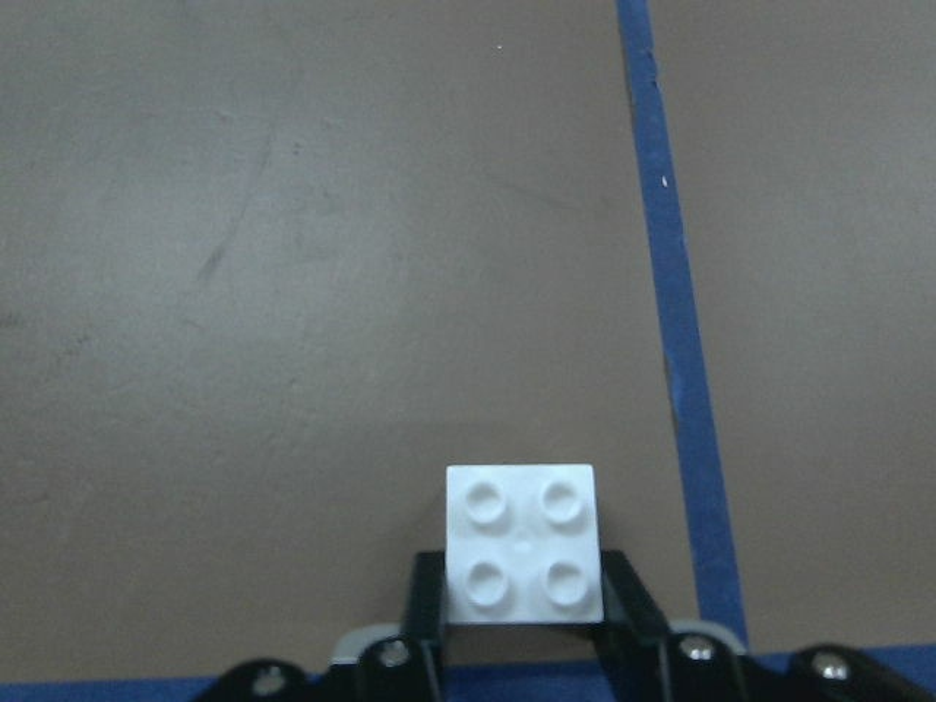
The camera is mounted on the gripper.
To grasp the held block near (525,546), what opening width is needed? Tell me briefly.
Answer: roughly 3.2 cm
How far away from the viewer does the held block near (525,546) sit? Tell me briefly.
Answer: Roughly 14.3 cm.
